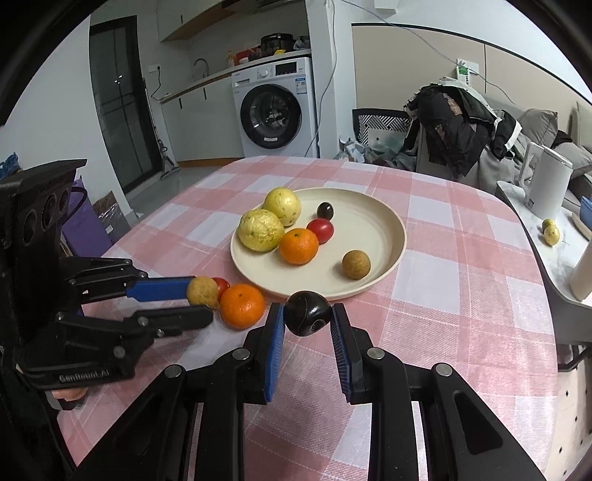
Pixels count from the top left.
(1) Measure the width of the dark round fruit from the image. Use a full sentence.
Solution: The dark round fruit has a width of 2.6 cm.
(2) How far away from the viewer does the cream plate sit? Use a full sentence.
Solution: Relative to the camera, the cream plate sits at a depth of 25.6 cm.
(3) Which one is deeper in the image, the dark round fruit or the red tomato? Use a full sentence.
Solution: Depth comparison of the red tomato and the dark round fruit: the farther is the red tomato.
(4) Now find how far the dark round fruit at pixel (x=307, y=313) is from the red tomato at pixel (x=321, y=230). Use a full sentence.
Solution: The vector from the red tomato to the dark round fruit has a length of 15.2 cm.
